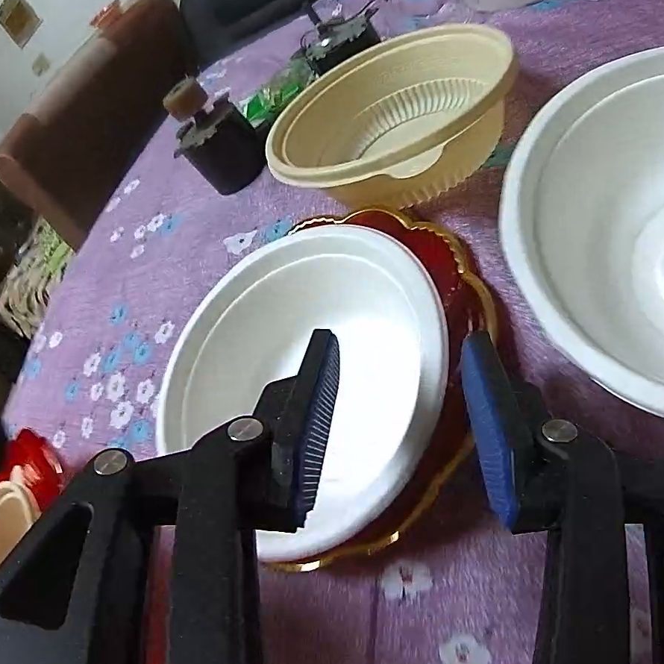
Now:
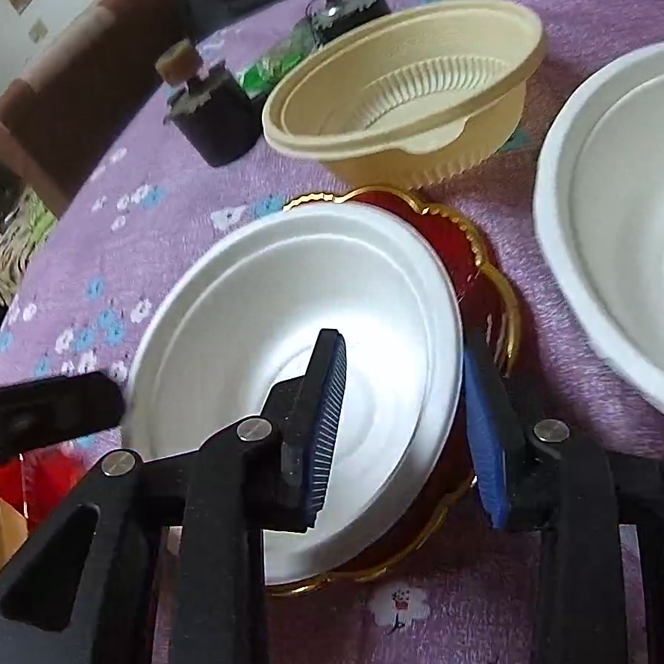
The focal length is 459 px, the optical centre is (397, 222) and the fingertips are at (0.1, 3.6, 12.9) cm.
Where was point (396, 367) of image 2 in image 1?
[393, 367]
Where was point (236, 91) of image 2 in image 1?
[241, 122]
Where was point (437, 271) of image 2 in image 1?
[425, 281]
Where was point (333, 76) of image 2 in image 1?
[328, 106]
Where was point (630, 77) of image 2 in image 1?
[593, 92]
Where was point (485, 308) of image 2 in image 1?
[467, 312]
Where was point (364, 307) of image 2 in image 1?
[365, 316]
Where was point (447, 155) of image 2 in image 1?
[431, 176]
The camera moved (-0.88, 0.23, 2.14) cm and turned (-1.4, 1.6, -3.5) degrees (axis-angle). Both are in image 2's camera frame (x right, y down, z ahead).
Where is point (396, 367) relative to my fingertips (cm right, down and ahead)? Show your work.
Match in image 1: (393, 367)
Lens distortion: small
Without the rotation = (393, 367) rotated by (1.4, -1.6, 3.5) degrees = (372, 354)
Disparity in x = 372 - 396 = -24 px
Pixels from centre = 372 - 397 = -25 px
Depth = (focal length × move right - pixels from centre × move ahead) / disparity = (459 × (-0.88) - (-25) × 2.14) / (-24) = (-403.92 - (-53.5)) / (-24) = -350.42 / (-24) = 14.6 cm
Right of the camera ≈ 0.0 cm
Down from the camera ≈ 4.8 cm
Offset = (right, down, depth) - fingertips = (0.0, 4.8, 14.6) - (0.1, 3.6, 12.9) = (-0.1, 1.2, 1.7) cm
Between the fingers? maybe
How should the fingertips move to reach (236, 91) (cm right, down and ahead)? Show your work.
Match in image 1: (241, 122)
Lens distortion: too large to triangulate
Estimated depth ≈ 31.1 cm
Right of the camera ≈ -11.7 cm
Down from the camera ≈ -9.6 cm
Offset = (right, down, depth) - fingertips = (-11.7, -9.6, 31.1) - (0.1, 3.6, 12.9) = (-11.8, -13.2, 18.2) cm
Between the fingers? no
